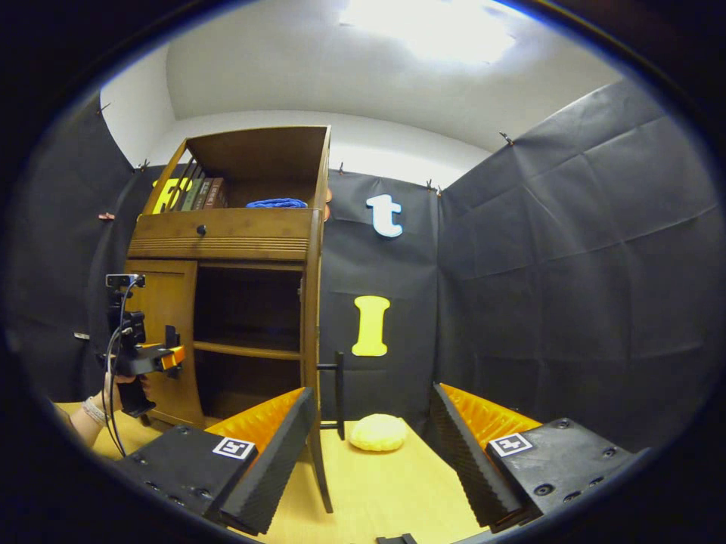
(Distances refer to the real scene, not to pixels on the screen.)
Between the spot at pixel (x=509, y=254) and the spot at pixel (x=536, y=302), the distance is 24.2 centimetres.
When the spot at pixel (x=536, y=302) and the spot at pixel (x=468, y=211) are compared by camera distance, the farther is the spot at pixel (x=468, y=211).
Checking the spot at pixel (x=509, y=254) against the spot at pixel (x=399, y=414), the one with less depth is the spot at pixel (x=509, y=254).
Depth comparison of the spot at pixel (x=340, y=443) and the spot at pixel (x=366, y=389): the farther is the spot at pixel (x=366, y=389).
The range from the camera to the spot at pixel (x=446, y=131) is 196.5 centimetres.
